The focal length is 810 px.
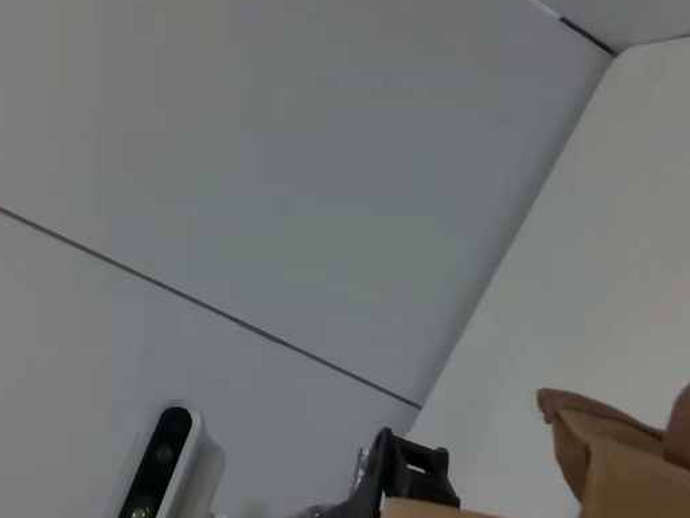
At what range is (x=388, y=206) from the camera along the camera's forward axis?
0.766 m

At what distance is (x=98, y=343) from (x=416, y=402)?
0.308 meters

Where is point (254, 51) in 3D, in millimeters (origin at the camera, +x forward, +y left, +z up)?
(710, 79, 182)

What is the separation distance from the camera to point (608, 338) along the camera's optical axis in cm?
59.8

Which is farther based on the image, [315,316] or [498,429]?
[315,316]

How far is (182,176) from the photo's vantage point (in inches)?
28.11

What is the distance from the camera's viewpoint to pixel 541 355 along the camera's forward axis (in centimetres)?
66.9

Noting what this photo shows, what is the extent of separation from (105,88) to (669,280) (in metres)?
0.468

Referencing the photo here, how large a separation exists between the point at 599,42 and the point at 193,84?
38.5cm

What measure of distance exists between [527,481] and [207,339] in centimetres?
30.6

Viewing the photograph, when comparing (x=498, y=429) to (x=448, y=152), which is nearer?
(x=498, y=429)

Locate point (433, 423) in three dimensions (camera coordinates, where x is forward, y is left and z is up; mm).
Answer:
(779, -84, -156)

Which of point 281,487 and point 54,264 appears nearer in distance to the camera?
point 54,264

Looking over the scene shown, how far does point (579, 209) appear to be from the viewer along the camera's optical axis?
0.712 meters

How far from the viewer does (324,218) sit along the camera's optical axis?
0.753 meters

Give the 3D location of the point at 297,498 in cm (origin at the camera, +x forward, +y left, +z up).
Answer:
(79.9, 4.6, -23.2)

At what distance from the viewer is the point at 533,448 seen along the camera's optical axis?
2.047 ft

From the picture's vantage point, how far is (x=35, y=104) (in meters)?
0.674

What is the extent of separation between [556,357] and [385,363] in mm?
195

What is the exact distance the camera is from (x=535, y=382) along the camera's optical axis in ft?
2.158

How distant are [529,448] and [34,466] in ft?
1.404
